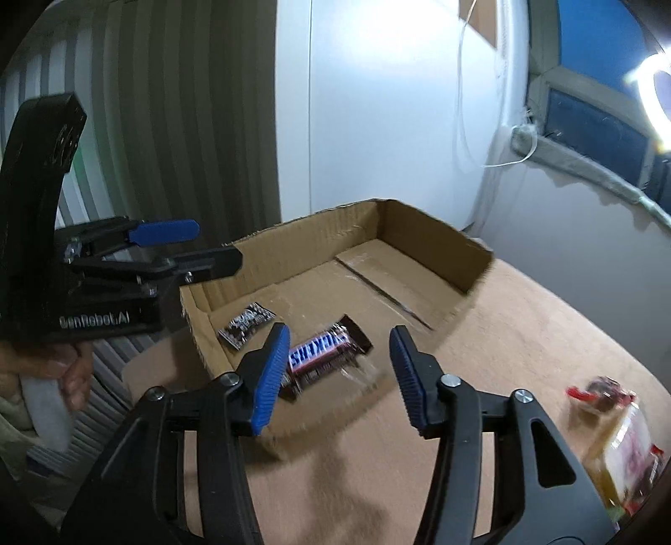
The black candy is approximately 2.2 cm in width.
The tan tabletop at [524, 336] is at a depth of 21.4 cm.
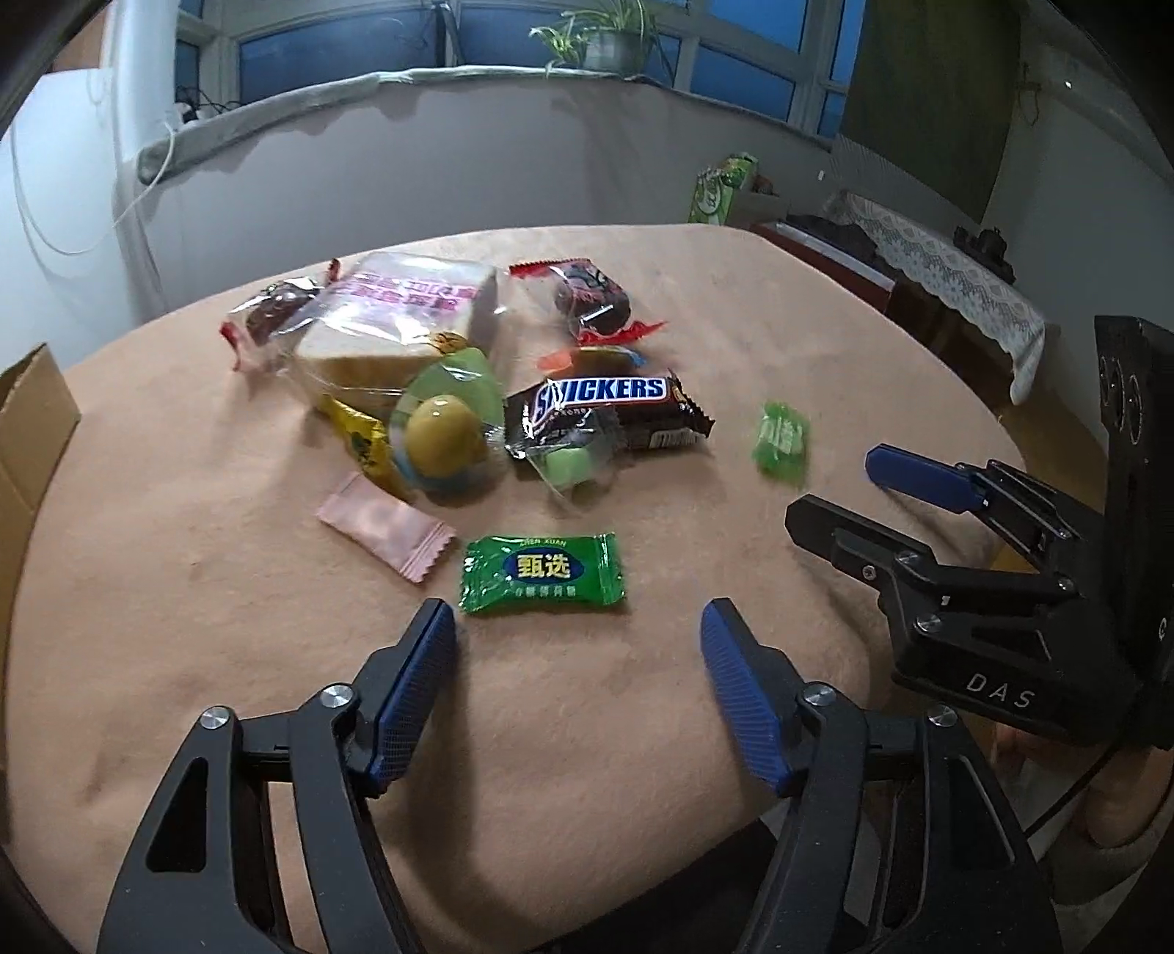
The dark green candy is at a depth of 12.9 cm.
